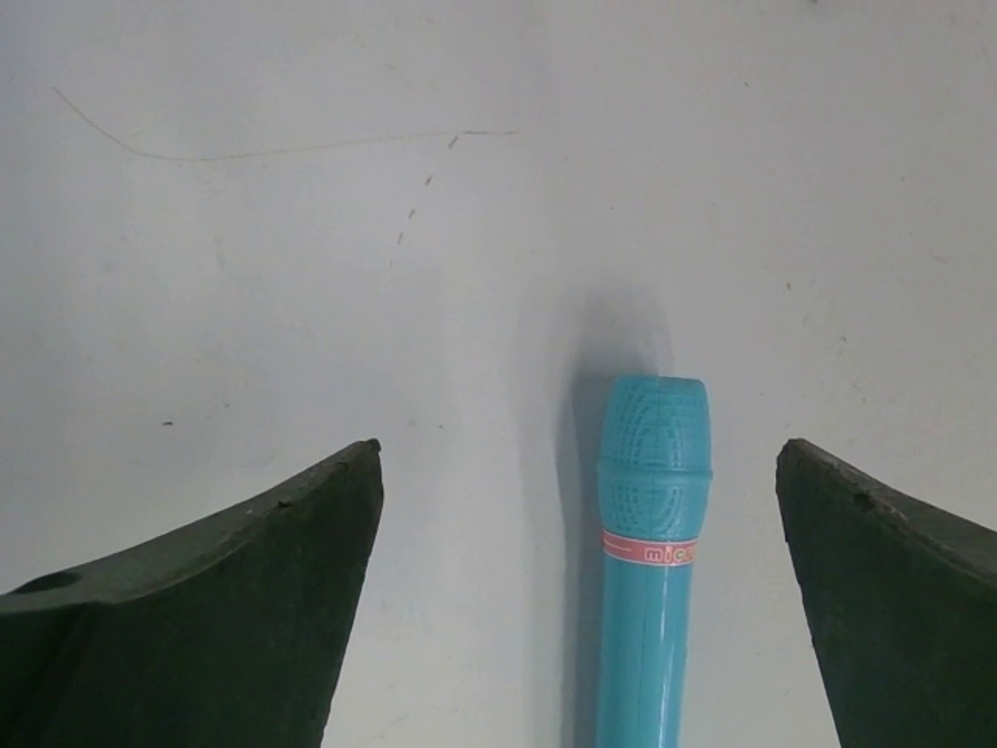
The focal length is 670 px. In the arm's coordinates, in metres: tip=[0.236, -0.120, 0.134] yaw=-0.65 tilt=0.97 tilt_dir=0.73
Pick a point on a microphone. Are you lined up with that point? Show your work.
Microphone: pixel (656, 419)
Going straight down, the gripper lands at: (498, 445)
Error right in the image ≈ 0.051 m
Error up in the image ≈ 0.010 m
Image right, in the arm's axes = (cos(yaw), sin(yaw)) = (cos(-0.65), sin(-0.65)) = (0.796, -0.605)
Image up, in the arm's axes = (-sin(yaw), cos(yaw)) = (0.605, 0.796)
Move = error right × image right + error up × image up = 0.051 × (0.796, -0.605) + 0.010 × (0.605, 0.796) = (0.047, -0.023) m
New position = tip + move = (0.236, -0.120) + (0.047, -0.023) = (0.283, -0.143) m
Distance to move = √(0.047² + (-0.023)²) = 0.052 m
Lined up (within 0.02 m)? 0.052 ≥ 0.02, so no
